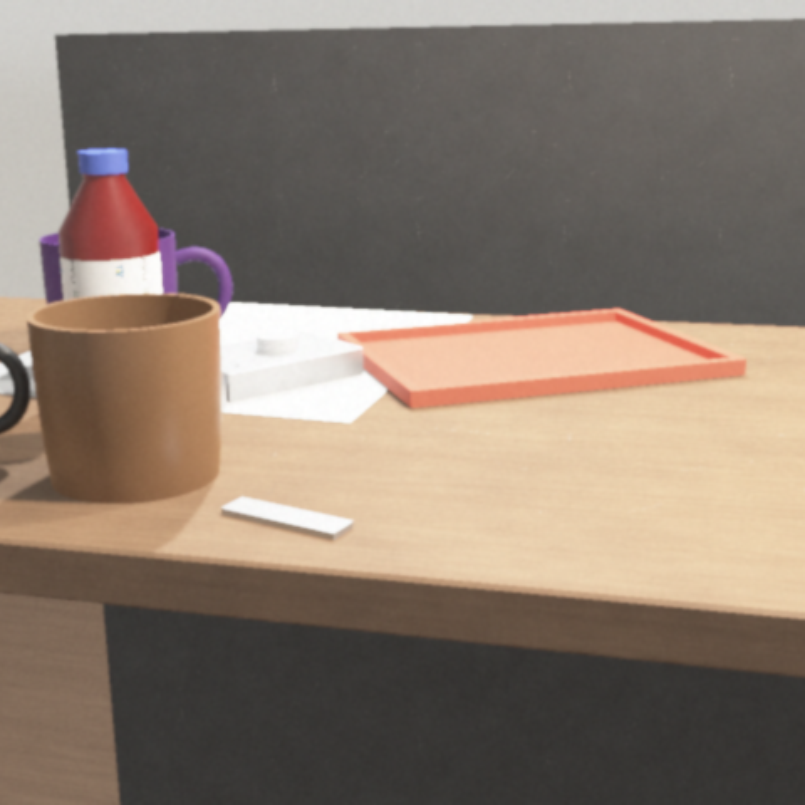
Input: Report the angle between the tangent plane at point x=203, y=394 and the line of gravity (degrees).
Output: 3
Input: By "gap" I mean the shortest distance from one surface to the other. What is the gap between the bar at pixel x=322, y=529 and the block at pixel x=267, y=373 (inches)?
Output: 7.3
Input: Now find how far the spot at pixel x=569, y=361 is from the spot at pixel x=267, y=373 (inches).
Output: 8.9
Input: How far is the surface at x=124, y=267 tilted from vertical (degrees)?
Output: 0
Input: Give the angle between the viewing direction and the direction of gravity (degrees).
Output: 74
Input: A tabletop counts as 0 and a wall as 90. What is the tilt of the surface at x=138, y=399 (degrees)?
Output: 88
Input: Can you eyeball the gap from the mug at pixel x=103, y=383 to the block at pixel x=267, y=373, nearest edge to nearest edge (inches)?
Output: 2.4
